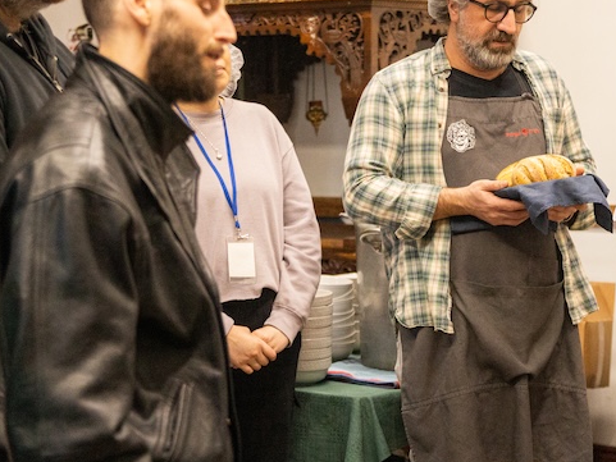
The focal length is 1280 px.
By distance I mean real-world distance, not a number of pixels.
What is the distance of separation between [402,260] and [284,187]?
0.43 meters

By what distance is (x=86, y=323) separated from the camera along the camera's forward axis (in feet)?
5.60

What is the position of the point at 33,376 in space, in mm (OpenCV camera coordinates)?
(-361, 192, 1718)

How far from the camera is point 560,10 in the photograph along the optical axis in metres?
5.77

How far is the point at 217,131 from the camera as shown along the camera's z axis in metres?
3.47

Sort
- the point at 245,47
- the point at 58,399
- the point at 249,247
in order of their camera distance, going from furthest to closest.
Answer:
the point at 245,47 → the point at 249,247 → the point at 58,399

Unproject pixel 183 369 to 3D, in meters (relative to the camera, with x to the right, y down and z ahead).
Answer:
(-0.18, 0.20, 1.85)

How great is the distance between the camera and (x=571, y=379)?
138 inches

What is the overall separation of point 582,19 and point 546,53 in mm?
234

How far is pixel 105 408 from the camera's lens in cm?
171

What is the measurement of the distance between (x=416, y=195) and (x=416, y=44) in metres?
2.65

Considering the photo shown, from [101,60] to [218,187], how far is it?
153cm

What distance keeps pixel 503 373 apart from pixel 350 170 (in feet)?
2.27

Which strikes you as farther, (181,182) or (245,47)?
(245,47)

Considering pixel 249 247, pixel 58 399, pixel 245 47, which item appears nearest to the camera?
pixel 58 399

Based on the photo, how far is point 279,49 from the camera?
654 centimetres

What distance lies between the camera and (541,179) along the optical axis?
130 inches

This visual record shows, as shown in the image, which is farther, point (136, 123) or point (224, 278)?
point (224, 278)

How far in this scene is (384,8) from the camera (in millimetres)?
5597

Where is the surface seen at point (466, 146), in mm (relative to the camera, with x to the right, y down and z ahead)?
(440, -234, 3513)

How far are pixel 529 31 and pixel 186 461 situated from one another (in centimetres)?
441

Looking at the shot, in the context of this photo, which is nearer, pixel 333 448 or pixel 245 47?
pixel 333 448

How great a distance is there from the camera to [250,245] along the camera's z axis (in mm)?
3365
